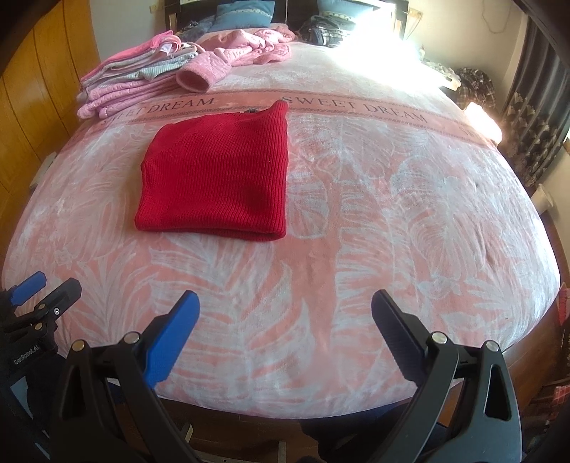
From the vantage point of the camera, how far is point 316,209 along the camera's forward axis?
29.1 cm

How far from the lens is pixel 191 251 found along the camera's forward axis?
0.254 m

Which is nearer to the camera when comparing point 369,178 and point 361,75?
point 369,178

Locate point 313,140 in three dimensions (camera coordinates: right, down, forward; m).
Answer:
(0.050, -0.173, 0.375)

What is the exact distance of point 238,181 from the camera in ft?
0.877

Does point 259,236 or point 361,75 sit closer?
point 259,236

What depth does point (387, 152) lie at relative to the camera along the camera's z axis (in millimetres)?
369

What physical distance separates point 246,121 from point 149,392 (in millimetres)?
376

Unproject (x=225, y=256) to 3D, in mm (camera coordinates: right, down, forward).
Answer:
(-72, 27, 254)

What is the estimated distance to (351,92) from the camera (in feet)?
1.692

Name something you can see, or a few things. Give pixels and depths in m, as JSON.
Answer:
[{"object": "sweater", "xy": [220, 177], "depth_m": 0.270}]

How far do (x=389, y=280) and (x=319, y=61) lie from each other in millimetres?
878

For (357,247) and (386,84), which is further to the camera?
(386,84)

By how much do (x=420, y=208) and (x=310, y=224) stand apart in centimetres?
18.9

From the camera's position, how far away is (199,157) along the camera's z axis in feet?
0.920

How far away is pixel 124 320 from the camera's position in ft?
0.650

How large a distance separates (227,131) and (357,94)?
0.428 meters

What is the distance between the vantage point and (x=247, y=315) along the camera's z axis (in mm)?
217
